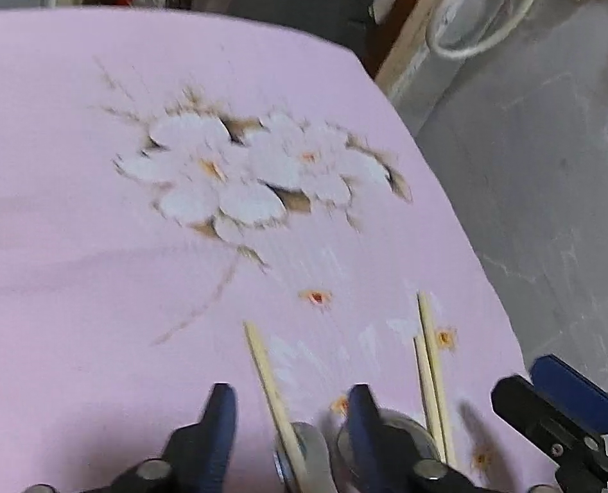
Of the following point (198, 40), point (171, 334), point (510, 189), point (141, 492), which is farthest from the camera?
point (510, 189)

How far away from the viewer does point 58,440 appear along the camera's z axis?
0.330 ft

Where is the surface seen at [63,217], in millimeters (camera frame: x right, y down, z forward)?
(-109, -16, 157)

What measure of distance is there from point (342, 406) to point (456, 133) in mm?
823

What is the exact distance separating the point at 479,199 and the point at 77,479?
0.82 metres

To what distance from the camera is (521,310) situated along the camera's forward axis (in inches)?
25.65

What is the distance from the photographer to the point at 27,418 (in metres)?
0.10

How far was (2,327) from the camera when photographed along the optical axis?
0.12m

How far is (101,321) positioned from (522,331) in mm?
715

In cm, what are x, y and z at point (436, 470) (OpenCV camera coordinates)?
(3.0, 4.8, 7.3)

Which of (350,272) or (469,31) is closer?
(350,272)

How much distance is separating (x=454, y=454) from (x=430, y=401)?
1.09 inches

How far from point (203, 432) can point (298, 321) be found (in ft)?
0.28

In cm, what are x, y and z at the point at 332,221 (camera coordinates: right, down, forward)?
(1.6, -1.4, 21.8)

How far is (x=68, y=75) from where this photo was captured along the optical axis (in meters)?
0.22

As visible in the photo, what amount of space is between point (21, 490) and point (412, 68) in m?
0.94

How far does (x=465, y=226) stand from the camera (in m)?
0.80

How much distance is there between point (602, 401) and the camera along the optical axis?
13.4 centimetres

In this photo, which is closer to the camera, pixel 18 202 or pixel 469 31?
pixel 18 202

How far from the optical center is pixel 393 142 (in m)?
0.31

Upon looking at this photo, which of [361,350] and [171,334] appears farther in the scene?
[361,350]

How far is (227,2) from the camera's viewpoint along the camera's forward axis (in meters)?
0.93

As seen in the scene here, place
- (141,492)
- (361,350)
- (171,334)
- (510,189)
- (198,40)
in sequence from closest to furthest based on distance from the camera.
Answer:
1. (141,492)
2. (171,334)
3. (361,350)
4. (198,40)
5. (510,189)
